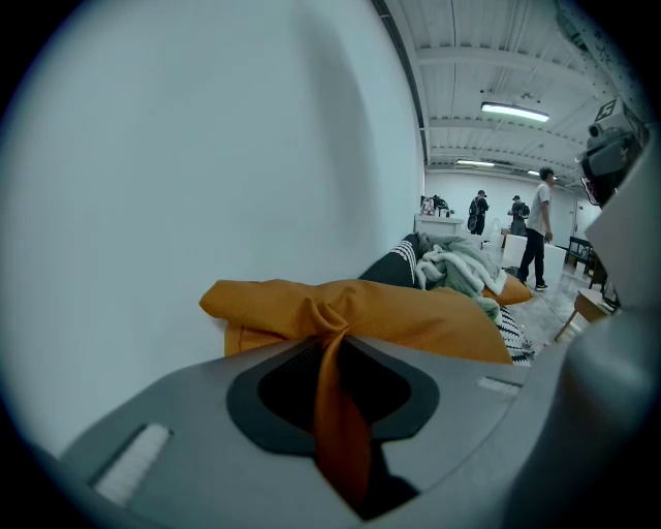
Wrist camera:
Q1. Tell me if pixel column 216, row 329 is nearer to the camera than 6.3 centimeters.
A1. no

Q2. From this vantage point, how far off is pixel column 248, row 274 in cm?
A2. 13.6 centimeters, roughly.

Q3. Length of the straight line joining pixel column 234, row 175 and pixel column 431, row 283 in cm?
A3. ~81.7 centimeters

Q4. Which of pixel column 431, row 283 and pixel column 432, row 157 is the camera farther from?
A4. Pixel column 432, row 157 is the more distant one.

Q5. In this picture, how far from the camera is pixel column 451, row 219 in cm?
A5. Estimated at 127.1 centimeters.

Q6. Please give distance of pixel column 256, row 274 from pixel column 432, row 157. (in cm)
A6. 633.6 centimeters or so.

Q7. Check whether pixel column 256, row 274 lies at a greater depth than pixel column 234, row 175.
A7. yes

